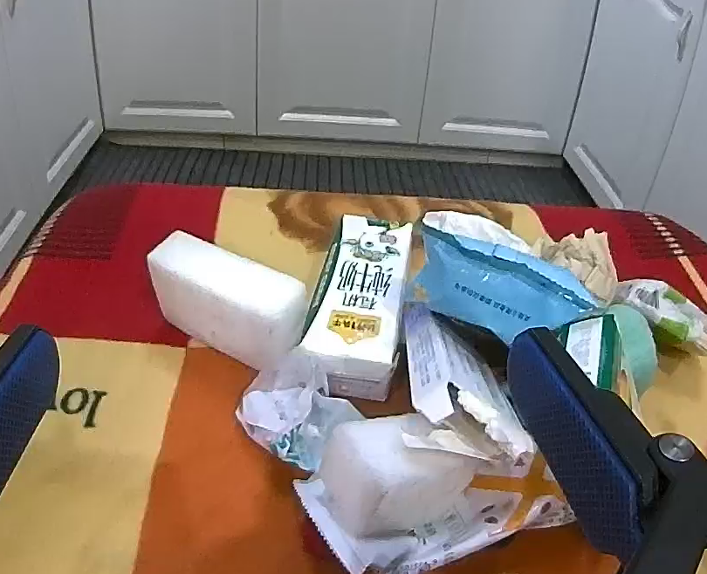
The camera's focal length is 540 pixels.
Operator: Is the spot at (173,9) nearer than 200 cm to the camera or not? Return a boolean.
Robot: True
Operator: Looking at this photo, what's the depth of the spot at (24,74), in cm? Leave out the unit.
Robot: 87.6
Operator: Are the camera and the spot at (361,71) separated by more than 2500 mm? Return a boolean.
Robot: False
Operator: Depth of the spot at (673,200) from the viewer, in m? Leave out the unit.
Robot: 0.996
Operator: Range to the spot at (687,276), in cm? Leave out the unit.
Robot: 38.8
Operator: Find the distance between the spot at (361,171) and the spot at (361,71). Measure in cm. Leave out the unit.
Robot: 27.3
